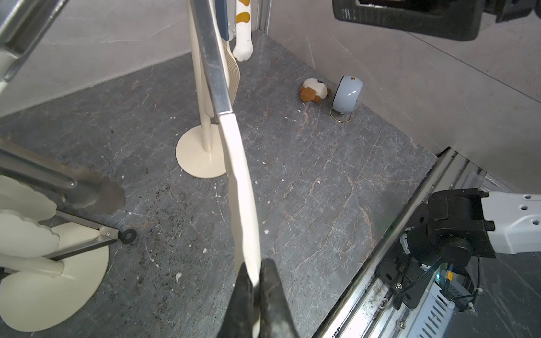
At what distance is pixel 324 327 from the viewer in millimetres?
357

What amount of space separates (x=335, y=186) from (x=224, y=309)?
0.303 metres

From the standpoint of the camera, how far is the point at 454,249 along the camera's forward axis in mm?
316

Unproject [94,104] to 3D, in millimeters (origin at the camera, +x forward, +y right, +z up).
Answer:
(500, -434, 150)

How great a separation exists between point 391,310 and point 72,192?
18.44 inches

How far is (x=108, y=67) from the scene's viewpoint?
553 millimetres

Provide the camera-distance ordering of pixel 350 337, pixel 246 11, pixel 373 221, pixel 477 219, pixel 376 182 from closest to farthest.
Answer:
pixel 246 11
pixel 477 219
pixel 350 337
pixel 373 221
pixel 376 182

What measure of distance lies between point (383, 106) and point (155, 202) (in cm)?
66.8

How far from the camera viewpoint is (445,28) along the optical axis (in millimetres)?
121

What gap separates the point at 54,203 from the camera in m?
0.218

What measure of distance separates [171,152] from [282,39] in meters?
0.609

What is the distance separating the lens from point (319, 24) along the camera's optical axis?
67.5 centimetres

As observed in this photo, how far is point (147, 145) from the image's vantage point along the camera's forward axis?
18.33 inches

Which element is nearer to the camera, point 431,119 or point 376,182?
point 376,182

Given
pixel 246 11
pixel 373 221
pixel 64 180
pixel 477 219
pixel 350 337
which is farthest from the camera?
pixel 373 221

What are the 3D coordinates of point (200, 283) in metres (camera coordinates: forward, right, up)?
(0.353, -0.113, -0.168)

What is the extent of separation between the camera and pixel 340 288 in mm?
385

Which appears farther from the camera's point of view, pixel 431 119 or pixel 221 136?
pixel 431 119

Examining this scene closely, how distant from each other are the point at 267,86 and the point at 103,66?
45.2cm

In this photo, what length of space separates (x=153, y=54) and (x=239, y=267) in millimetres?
727

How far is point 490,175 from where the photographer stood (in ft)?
1.889

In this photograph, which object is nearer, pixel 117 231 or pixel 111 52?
pixel 117 231

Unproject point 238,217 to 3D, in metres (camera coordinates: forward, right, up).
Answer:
(0.083, -0.012, -0.017)
